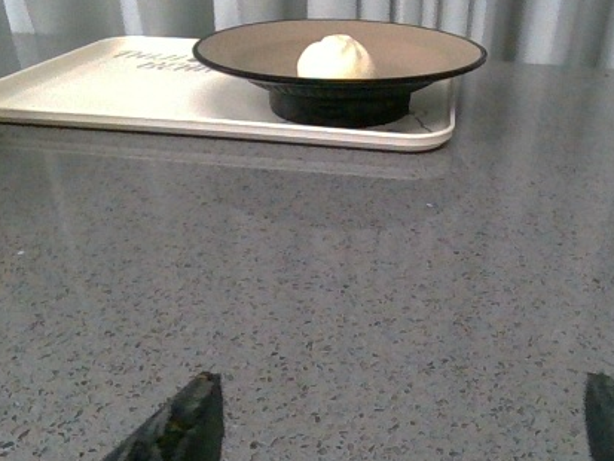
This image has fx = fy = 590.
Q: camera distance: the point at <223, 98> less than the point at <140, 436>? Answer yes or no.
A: no
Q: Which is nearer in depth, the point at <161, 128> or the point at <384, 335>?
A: point at <384, 335>
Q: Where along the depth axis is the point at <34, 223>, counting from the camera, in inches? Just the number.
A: 12.5
